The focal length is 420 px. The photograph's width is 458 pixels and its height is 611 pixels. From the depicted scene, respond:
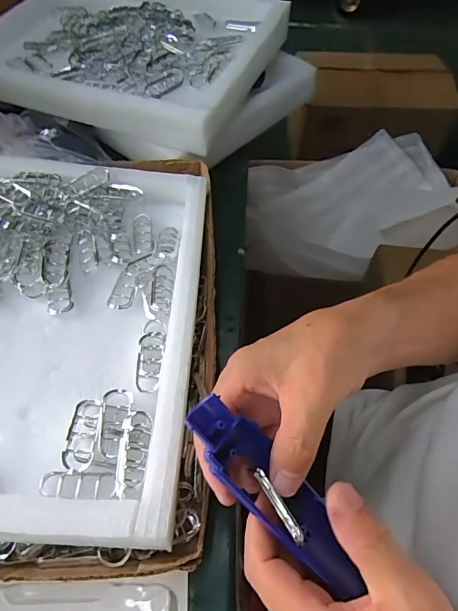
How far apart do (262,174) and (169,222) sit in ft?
2.355

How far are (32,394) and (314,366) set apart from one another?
0.219m

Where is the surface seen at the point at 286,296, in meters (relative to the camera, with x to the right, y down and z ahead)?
(0.118, -0.016, 0.866)

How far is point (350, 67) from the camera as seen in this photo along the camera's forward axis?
151.8 cm

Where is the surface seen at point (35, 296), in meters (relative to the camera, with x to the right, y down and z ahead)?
(-0.170, -0.008, 0.369)

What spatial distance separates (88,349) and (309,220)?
2.599 ft

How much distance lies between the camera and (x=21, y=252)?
388 mm

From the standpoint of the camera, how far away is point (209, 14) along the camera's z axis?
0.612 metres

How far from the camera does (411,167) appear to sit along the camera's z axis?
108.4 centimetres

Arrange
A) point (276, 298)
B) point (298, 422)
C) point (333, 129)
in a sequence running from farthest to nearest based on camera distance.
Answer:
point (333, 129) > point (276, 298) > point (298, 422)

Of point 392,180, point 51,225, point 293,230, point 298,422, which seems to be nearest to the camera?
point 298,422

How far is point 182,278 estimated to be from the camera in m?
0.366

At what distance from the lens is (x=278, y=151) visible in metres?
1.631

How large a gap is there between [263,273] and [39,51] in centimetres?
52.0

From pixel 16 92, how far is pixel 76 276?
308mm

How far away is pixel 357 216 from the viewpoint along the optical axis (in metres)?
1.062

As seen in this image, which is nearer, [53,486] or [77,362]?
[53,486]

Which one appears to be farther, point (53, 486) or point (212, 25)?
point (212, 25)

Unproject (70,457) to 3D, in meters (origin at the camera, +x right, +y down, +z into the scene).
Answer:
(-0.109, 0.104, 0.282)

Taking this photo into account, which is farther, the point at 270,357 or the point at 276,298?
the point at 276,298

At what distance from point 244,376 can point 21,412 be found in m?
0.177

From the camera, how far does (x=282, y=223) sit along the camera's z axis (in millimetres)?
965

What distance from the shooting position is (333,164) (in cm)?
111.4
